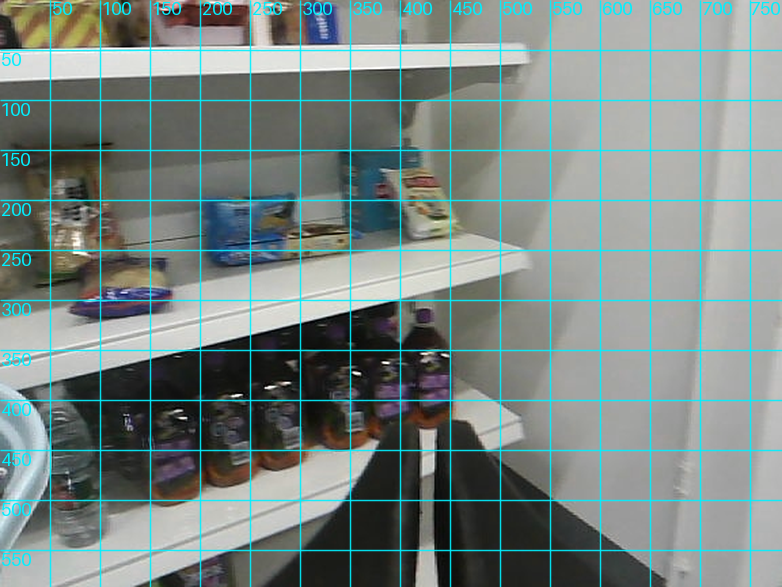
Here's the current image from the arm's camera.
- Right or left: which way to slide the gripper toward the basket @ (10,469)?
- With the gripper as reference, the basket @ (10,469) sits to the left.
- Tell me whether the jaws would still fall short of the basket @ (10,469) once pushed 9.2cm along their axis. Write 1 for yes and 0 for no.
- 1
